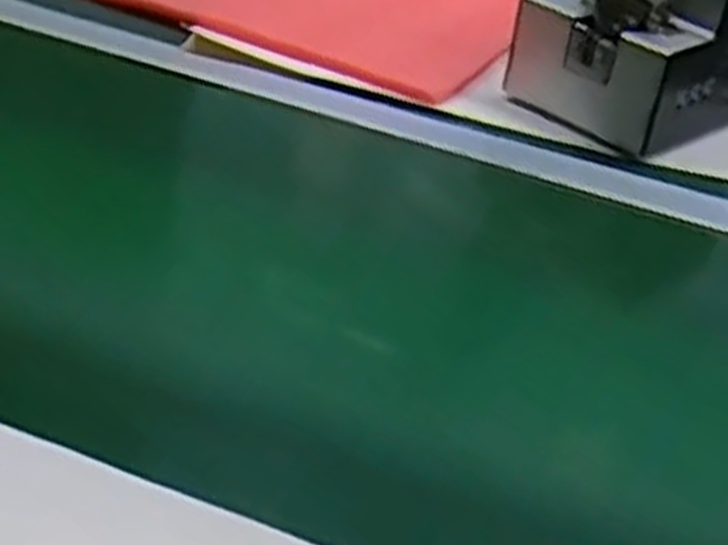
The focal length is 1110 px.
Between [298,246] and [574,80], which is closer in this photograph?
[574,80]

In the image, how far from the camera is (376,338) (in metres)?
1.255

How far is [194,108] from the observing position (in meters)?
1.260

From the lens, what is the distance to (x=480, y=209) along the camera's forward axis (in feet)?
3.963

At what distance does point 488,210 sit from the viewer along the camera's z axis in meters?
1.206

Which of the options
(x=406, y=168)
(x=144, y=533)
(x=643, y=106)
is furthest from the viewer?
(x=406, y=168)

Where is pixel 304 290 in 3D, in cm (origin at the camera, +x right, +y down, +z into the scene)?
(-6.7, 2.0, 124.6)

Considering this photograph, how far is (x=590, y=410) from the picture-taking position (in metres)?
1.272

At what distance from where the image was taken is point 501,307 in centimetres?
125.1

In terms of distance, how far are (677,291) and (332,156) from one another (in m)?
0.408

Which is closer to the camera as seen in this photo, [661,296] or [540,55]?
[540,55]

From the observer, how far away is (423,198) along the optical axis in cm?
120.0

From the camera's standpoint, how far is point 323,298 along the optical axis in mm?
1246

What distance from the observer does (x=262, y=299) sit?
1.262 m

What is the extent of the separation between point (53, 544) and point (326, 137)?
830 millimetres

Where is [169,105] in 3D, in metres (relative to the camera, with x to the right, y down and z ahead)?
(-0.228, -0.196, 1.288)

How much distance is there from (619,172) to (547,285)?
1.598 feet

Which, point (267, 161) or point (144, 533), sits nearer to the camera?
point (144, 533)

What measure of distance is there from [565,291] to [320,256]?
10.86 inches

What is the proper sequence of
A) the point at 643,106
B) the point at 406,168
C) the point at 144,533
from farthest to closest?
the point at 406,168, the point at 643,106, the point at 144,533

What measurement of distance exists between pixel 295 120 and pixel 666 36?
0.533 metres

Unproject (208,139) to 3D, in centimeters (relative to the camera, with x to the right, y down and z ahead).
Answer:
(-17.8, -15.2, 126.2)

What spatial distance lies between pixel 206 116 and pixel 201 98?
20mm
